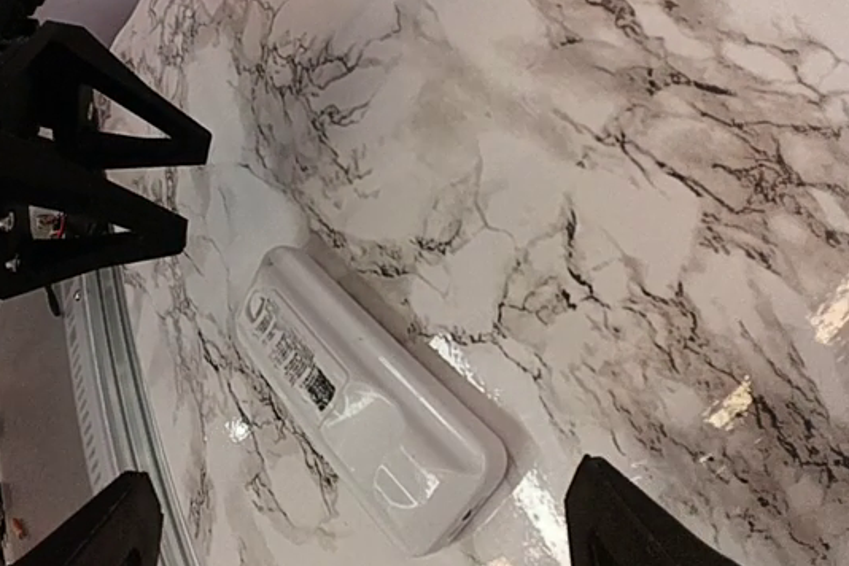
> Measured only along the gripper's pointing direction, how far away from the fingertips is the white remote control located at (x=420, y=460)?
About 41 millimeters
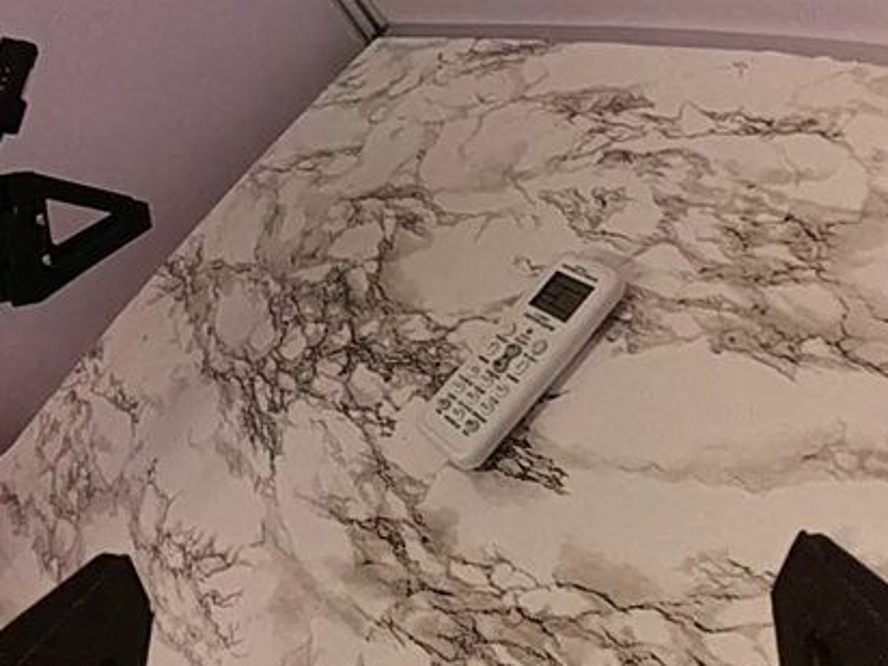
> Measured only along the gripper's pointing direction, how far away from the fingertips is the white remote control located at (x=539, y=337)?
About 256 millimeters
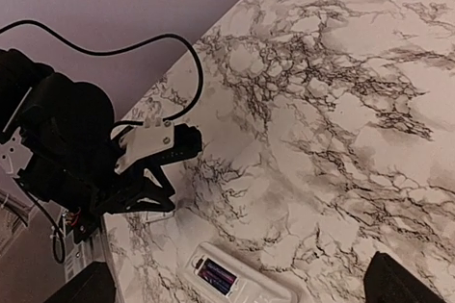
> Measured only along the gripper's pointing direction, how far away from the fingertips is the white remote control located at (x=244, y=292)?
About 105 millimeters
